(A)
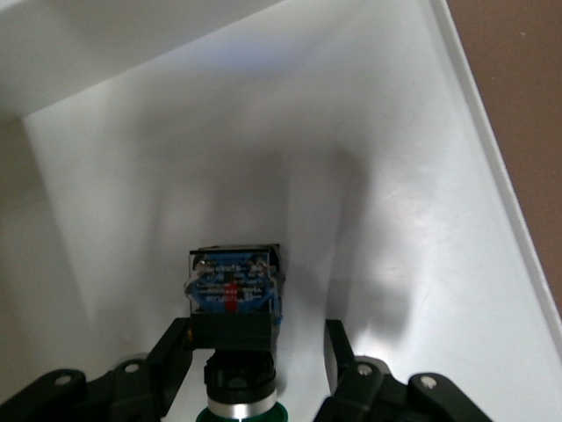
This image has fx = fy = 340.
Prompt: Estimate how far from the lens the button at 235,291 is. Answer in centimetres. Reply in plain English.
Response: Its depth is about 13.3 cm.

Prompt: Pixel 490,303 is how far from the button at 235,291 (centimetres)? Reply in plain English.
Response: Approximately 11.0 cm.

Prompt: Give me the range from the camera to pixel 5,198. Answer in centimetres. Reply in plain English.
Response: Estimated at 17.4 cm.

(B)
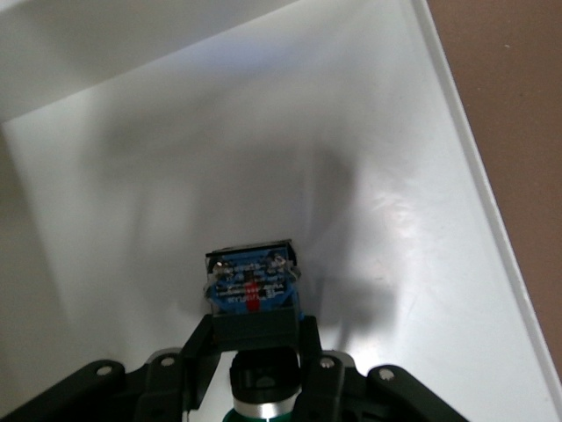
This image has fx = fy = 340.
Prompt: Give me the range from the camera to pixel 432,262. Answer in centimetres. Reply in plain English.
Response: Pixel 432,262 sits about 16.3 cm away.

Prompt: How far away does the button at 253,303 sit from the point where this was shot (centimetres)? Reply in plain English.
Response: The button at 253,303 sits about 13.1 cm away.

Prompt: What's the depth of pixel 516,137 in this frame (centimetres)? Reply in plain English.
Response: Close to 21.0 cm.

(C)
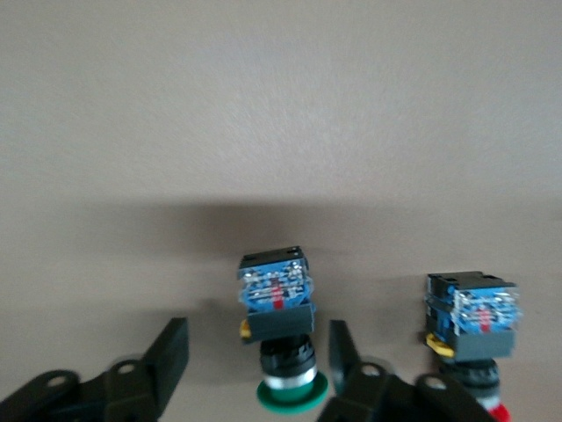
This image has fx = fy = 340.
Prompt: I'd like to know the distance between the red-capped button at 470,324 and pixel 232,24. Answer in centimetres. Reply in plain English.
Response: approx 19.7 cm

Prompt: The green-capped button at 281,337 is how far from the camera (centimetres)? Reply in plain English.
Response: Depth: 17.4 cm.

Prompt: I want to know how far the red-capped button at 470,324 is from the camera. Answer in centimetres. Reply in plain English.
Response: Around 17.2 cm.

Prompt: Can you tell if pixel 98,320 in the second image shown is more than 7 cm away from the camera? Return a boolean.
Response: True

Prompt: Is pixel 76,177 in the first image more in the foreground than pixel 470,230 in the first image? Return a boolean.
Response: False

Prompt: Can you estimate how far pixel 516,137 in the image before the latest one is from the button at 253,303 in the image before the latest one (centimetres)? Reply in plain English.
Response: 19.4 cm or so.

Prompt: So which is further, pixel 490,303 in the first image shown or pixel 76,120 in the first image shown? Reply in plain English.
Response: Pixel 76,120 in the first image shown is farther.

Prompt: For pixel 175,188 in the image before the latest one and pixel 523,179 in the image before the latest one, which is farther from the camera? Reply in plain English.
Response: pixel 523,179 in the image before the latest one

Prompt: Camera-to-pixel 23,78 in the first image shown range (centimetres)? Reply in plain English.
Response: Approximately 14.1 cm.

